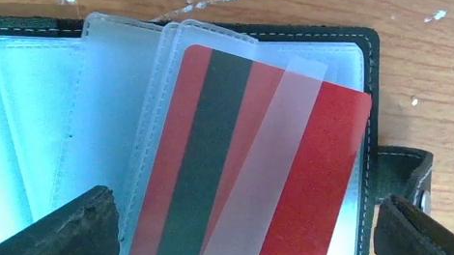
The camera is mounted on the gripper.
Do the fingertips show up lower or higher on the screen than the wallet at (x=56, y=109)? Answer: In the shot, the fingertips appear lower than the wallet at (x=56, y=109).
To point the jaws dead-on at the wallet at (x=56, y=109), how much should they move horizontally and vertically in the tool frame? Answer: Just 5.5 cm left and 1.7 cm up.
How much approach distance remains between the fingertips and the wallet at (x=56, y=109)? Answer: Something like 2.0 cm.
